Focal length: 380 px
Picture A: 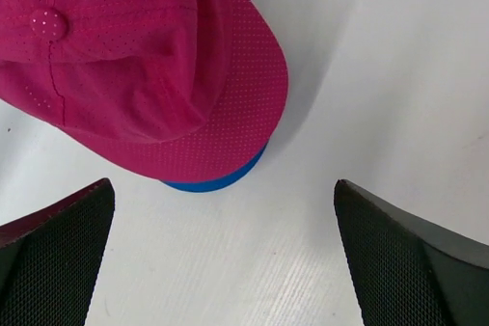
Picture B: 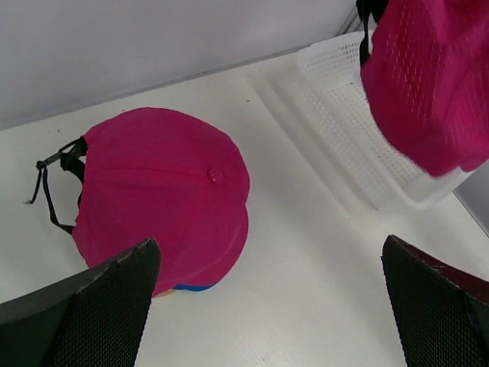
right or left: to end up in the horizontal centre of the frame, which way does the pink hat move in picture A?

Right

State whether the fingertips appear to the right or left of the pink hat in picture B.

Left

